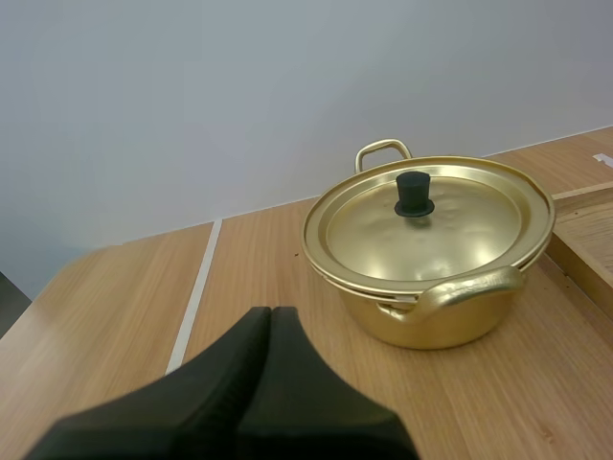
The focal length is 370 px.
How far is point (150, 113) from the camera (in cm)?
41.0
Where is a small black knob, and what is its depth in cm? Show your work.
Pixel: (414, 182)
Edge pixels: (414, 172), (414, 217)
Size in pixels = 217 - 172 = 45 px
True size: about 3.1 cm
Distance from the camera = focal length * true size / size in pixels = 370 * 3.1 / 45 = 25.5 cm
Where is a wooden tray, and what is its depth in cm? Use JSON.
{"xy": [579, 248], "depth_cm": 26.3}
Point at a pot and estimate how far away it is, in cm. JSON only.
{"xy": [426, 244], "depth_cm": 23.0}
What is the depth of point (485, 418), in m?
0.21
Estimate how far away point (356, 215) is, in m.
0.28
